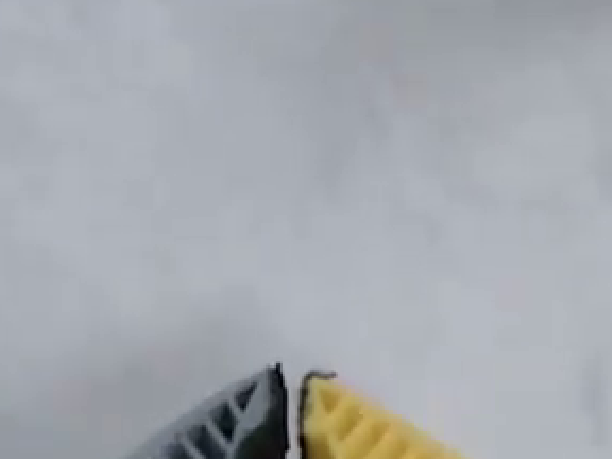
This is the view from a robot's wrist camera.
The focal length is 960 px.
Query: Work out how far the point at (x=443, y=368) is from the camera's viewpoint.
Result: 145 mm.
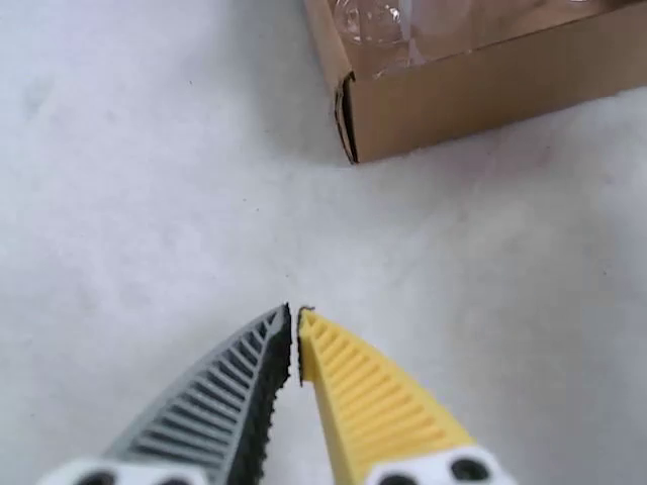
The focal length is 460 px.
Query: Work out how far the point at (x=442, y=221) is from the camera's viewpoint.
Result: 174 mm.
